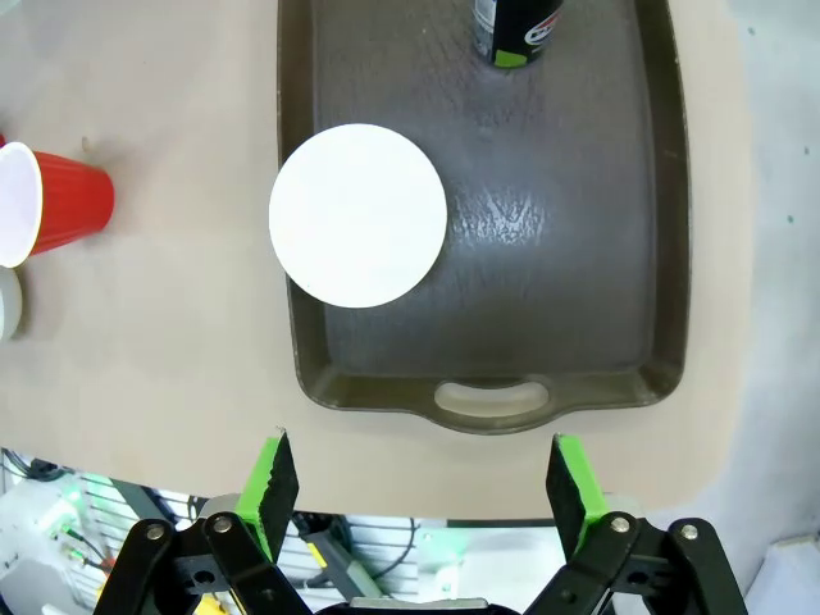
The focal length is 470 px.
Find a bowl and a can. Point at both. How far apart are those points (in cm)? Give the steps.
Bowl: pixel (360, 215), depth ≈ 27.8 cm
Can: pixel (513, 28), depth ≈ 22.8 cm
Offset across the image ≈ 13.7 cm
Depth offset = 27.8 - 22.8 = 5.0 cm
Total distance = √(offset across the image² + depth offset²) = √(13.7² + 5.0²) = 14.6 cm
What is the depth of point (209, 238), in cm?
35.1
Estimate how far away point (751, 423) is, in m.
1.225
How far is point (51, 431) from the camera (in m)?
0.425
